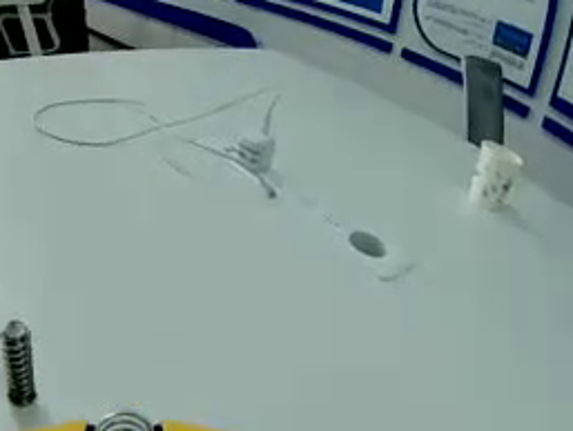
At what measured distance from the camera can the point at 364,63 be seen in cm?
232.2

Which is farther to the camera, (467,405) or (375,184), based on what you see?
(375,184)

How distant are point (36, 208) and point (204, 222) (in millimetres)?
151

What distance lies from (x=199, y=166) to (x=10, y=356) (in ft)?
1.140

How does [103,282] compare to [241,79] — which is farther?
[241,79]

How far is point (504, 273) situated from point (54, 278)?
1.535ft

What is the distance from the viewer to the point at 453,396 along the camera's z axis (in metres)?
0.321

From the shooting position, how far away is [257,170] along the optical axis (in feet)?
1.713

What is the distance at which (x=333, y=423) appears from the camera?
27.4cm

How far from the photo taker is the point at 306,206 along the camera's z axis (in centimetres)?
50.1

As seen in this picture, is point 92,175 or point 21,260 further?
point 92,175

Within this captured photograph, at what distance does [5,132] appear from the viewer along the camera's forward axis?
0.470m

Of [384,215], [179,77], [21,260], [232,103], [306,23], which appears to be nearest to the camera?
[21,260]

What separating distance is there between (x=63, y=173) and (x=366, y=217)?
0.326 metres

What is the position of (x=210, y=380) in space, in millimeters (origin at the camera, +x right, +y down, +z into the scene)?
(-42, 101, 274)

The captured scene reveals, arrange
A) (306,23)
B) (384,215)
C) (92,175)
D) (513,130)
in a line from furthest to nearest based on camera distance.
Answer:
1. (306,23)
2. (513,130)
3. (384,215)
4. (92,175)

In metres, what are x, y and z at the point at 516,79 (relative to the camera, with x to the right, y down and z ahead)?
(1.036, -0.544, 1.807)

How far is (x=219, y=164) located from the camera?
531mm

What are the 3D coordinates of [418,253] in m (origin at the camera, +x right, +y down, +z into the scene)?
(0.140, 0.039, 0.481)

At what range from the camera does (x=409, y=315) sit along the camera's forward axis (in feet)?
1.272

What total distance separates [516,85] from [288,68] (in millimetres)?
1276

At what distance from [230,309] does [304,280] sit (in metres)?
0.079

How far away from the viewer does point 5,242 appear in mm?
318
